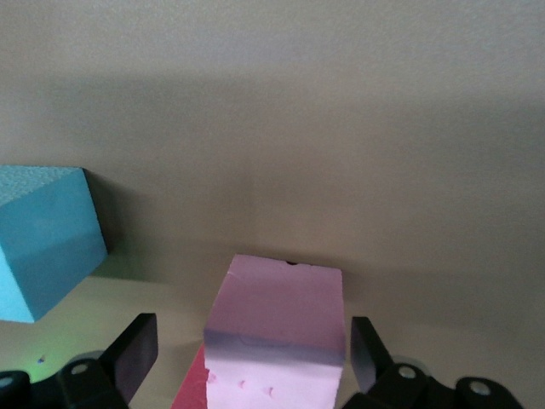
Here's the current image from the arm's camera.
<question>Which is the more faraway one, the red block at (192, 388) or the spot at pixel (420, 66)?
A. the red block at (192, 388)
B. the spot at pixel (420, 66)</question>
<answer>A</answer>
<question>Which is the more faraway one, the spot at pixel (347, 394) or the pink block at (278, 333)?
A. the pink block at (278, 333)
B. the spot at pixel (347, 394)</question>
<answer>B</answer>
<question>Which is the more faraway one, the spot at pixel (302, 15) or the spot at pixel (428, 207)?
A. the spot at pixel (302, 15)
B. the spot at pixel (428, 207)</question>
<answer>B</answer>
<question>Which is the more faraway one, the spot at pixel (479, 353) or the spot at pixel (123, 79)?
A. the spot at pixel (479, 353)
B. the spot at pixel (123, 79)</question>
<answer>A</answer>
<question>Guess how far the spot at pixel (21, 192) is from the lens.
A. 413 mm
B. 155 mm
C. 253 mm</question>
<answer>B</answer>
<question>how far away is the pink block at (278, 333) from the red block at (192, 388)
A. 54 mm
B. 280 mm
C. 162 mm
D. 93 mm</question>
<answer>D</answer>
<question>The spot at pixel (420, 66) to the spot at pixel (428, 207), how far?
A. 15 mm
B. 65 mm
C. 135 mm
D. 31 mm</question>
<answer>B</answer>
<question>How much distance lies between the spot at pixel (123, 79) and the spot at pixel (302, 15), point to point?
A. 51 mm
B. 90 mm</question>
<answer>B</answer>
